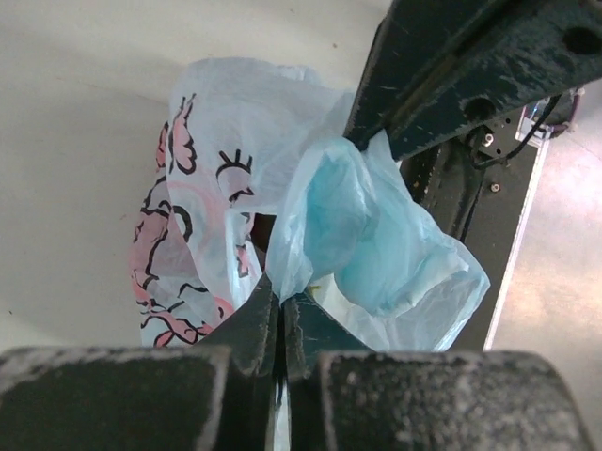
Prompt: checking depth order, the bag at 375,235 or the spot at pixel 75,183 nearer the camera?
Response: the bag at 375,235

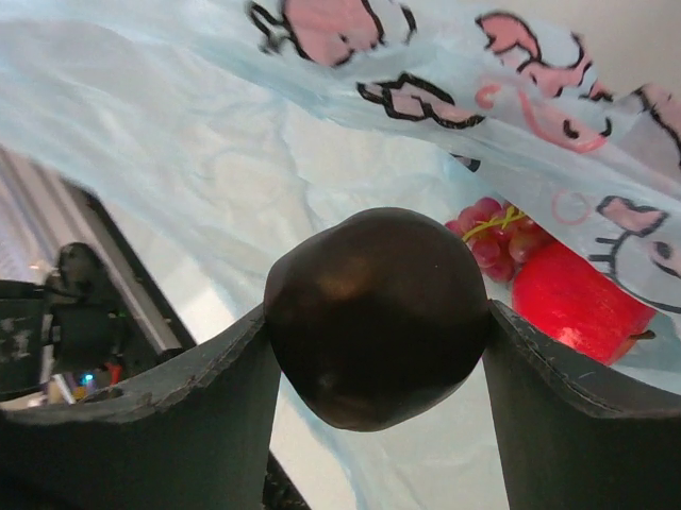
Prompt: checking depth order, the spot at pixel 259,148 or the dark round fruit at 377,288 nearer the camera?
Response: the dark round fruit at 377,288

